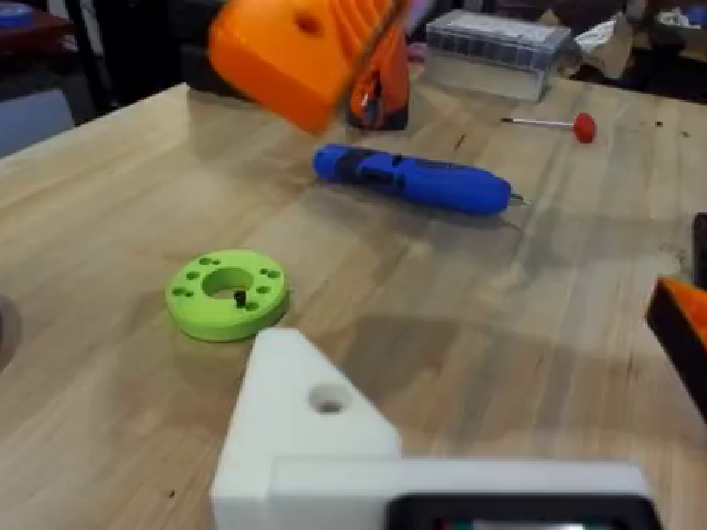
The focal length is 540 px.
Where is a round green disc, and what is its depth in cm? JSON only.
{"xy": [229, 289], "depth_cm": 42.4}
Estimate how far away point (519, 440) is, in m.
0.334
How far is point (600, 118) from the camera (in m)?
0.779
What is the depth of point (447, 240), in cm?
50.4
